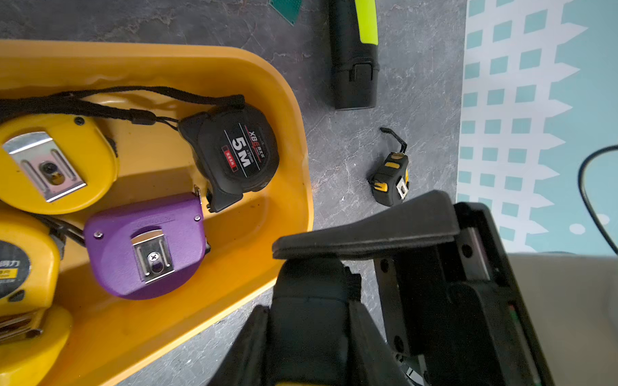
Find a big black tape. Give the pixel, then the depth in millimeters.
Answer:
[234, 151], 174 millimeters

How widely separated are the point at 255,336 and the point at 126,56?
13.6 cm

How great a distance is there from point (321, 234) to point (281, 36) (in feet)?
0.702

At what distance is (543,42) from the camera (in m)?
0.432

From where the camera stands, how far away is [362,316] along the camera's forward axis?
0.083 metres

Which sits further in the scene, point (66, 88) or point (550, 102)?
point (550, 102)

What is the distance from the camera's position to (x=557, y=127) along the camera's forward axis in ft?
1.466

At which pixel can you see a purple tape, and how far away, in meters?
[145, 245], 0.157 meters

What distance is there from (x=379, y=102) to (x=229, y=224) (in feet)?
0.861

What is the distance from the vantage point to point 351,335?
0.079 m

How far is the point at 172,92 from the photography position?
0.516 feet

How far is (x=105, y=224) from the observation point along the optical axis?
14.6 cm

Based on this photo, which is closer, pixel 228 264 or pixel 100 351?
pixel 100 351

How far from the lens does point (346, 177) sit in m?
0.317

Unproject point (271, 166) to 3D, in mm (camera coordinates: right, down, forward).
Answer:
(-32, -21, 192)

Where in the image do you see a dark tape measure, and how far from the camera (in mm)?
(306,332), 73 mm

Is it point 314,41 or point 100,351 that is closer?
point 100,351

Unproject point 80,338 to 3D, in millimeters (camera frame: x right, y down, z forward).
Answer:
(-149, 89, 146)

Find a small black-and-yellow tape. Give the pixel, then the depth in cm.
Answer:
(388, 179), 32.7 cm

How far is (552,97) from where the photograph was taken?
1.451ft

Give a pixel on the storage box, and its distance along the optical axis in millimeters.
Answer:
(295,140), 185 millimeters

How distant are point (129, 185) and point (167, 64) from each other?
93mm
